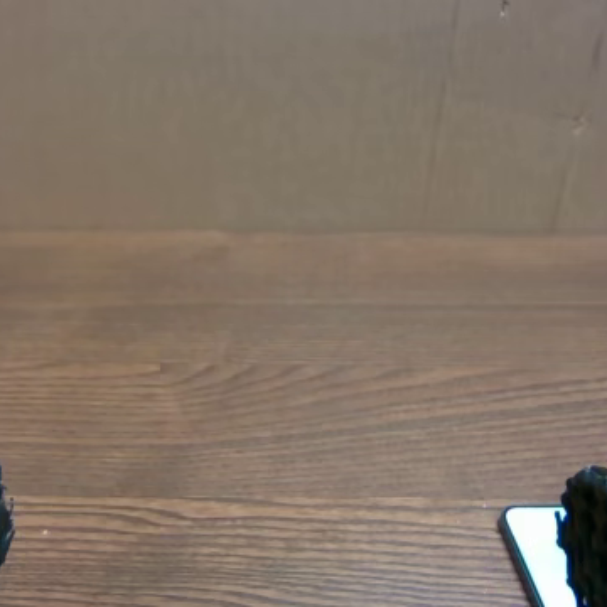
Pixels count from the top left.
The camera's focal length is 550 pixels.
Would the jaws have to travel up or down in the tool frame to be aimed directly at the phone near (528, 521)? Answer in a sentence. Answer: Move down.
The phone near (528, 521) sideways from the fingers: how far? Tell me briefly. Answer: Looks like 5.2 in to the right.
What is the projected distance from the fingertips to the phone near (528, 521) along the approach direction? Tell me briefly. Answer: 5.1 in forward.
